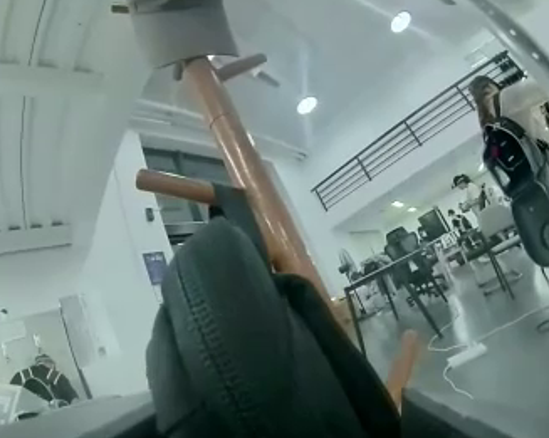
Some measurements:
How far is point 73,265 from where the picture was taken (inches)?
It's 92.4 in away.
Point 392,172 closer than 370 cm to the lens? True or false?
false
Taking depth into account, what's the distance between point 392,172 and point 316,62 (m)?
I get 2.778 m.
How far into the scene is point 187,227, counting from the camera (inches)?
Estimated at 163.5 in.
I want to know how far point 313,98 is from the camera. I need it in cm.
Roughly 536.6 cm from the viewpoint.
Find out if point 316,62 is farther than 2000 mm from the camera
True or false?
true
